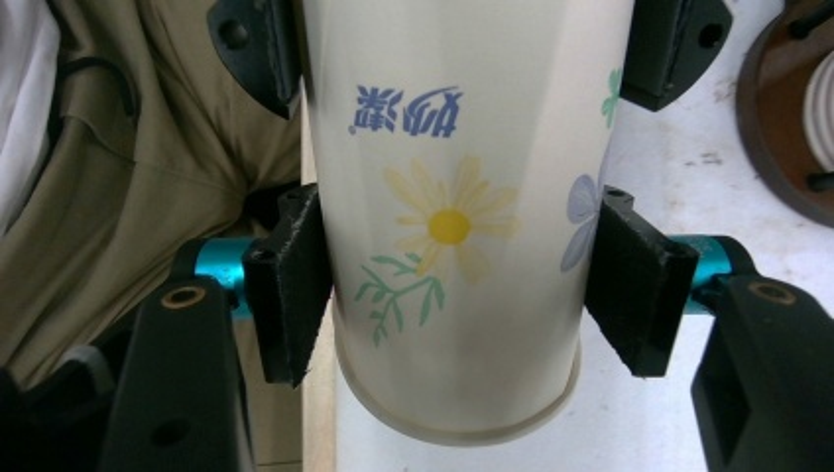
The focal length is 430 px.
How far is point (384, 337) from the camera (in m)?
0.071
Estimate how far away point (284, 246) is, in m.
0.066
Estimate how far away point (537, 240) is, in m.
0.062
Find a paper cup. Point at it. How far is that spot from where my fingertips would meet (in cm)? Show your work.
Where the fingertips would meet: at (450, 260), depth ≈ 11.2 cm
Paper cup: at (465, 93), depth ≈ 5.2 cm
Forward = object depth - fingertip depth = 5.2 - 11.2 = -6.0 cm
Right of the fingertips ≈ -0.3 cm
Down from the fingertips ≈ -2.4 cm
Straight-line distance = √(forward² + right² + down²) = √((-6.0)² + (-0.3)² + (-2.4)²) = 6.5 cm
